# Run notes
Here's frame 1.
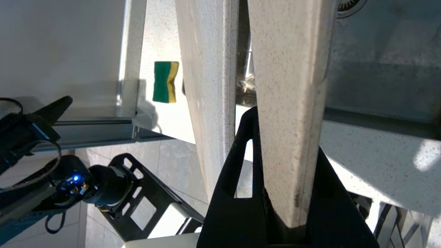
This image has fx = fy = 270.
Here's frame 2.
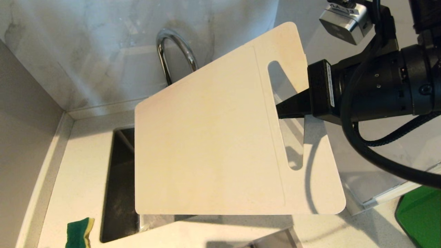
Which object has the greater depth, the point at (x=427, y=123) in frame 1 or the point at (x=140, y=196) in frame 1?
The point at (x=140, y=196) in frame 1.
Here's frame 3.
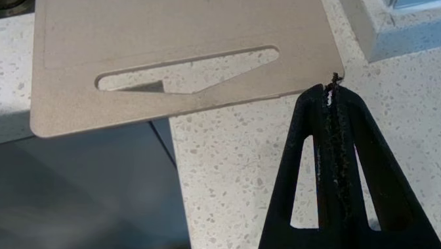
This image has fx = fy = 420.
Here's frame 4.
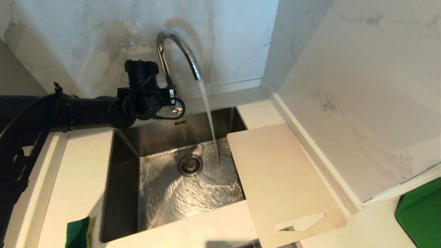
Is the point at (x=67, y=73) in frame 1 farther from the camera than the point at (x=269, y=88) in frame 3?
Yes.
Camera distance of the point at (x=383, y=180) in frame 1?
37.6 cm.
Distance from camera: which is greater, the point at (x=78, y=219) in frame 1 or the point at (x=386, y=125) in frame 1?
The point at (x=78, y=219) in frame 1.
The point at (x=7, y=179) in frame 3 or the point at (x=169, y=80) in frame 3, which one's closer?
The point at (x=169, y=80) in frame 3.
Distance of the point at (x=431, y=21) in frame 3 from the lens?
31.0 cm.
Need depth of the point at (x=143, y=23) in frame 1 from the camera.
73.0 cm.
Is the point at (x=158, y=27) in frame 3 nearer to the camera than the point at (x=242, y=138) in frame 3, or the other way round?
The point at (x=242, y=138) in frame 3.
